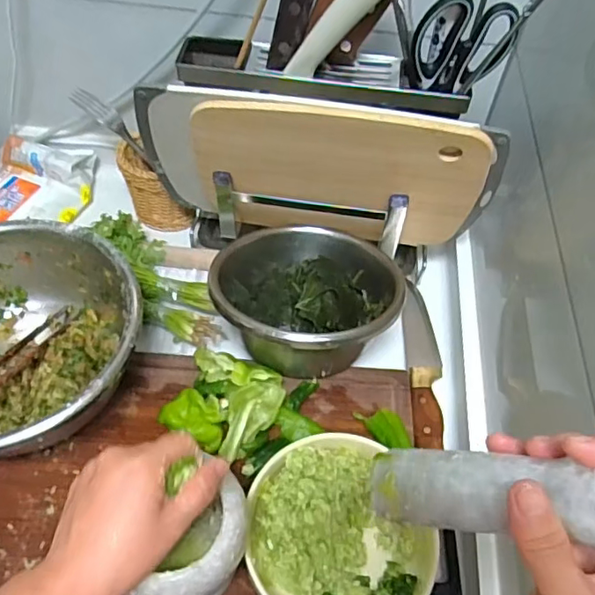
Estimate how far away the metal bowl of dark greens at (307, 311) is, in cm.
59.3
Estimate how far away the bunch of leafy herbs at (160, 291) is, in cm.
64.3
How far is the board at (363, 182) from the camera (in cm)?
56.5
